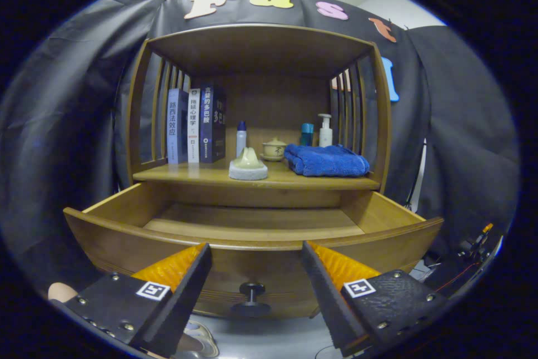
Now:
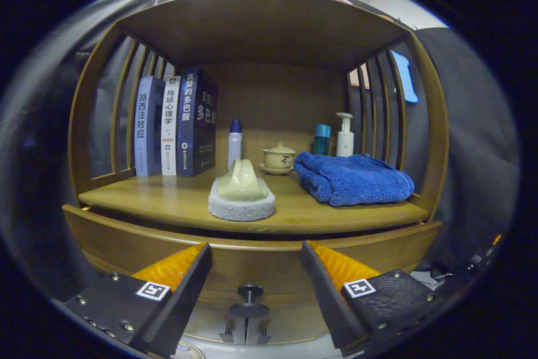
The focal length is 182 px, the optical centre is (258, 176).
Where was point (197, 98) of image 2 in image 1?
[213, 106]
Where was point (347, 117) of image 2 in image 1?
[327, 117]
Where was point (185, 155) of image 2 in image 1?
[206, 147]
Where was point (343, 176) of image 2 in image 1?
[310, 156]
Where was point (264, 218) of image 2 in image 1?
[262, 178]
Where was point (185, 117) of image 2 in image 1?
[205, 120]
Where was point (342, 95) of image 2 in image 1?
[325, 98]
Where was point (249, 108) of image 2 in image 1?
[251, 111]
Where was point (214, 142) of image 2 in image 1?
[224, 137]
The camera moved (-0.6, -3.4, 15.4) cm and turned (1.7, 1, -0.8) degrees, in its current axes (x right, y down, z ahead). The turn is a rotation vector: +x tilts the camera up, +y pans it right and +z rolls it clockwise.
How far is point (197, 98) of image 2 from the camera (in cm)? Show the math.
Same point in image 1: (213, 106)
Lens distortion: too large to triangulate
Estimated depth ≈ 33.7 cm
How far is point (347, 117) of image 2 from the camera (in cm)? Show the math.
Same point in image 1: (327, 117)
Lens distortion: too large to triangulate
Estimated depth ≈ 40.6 cm
